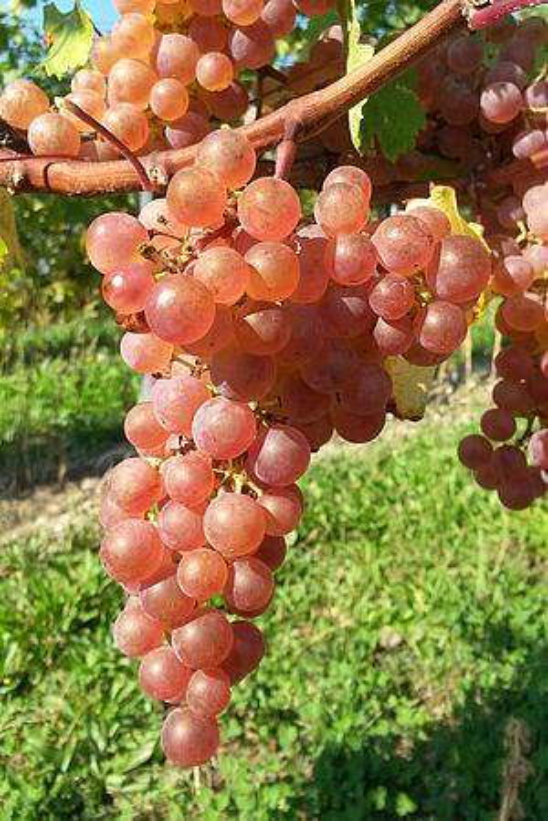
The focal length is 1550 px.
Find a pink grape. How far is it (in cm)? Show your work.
Pixel: (179, 309)
Edge pixels: (148, 298), (212, 322)
Apparent size = √((212 − 148)² + (322 − 298)²) = 68 px
Actual size ≈ 1.5 cm
Distance from the camera = focal length × actual size ÷ apparent size = 1550 × 1.5 ÷ 68 = 34.2 cm
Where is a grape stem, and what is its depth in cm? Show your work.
Pixel: (112, 141)
Edge pixels: (64, 101), (152, 185)
Apparent size = √((152 − 64)² + (185 − 101)²) = 122 px
Actual size ≈ 3.0 cm
Distance from the camera = focal length × actual size ÷ apparent size = 1550 × 3.0 ÷ 122 = 38.1 cm
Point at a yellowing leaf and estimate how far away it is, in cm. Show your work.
Pixel: (450, 210)
Edge pixels: (410, 199), (486, 243)
Apparent size = √((486 − 410)² + (243 − 199)²) = 88 px
Actual size ≈ 2.3 cm
Distance from the camera = focal length × actual size ÷ apparent size = 1550 × 2.3 ÷ 88 = 40.5 cm
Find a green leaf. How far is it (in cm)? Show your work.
Pixel: (393, 119)
Edge pixels: (382, 152), (411, 72)
Apparent size = √((411 − 382)² + (152 − 72)²) = 85 px
Actual size ≈ 2.5 cm
Distance from the camera = focal length × actual size ÷ apparent size = 1550 × 2.5 ÷ 85 = 45.6 cm
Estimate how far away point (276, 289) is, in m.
0.339
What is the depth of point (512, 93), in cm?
47.6
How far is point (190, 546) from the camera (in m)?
0.374
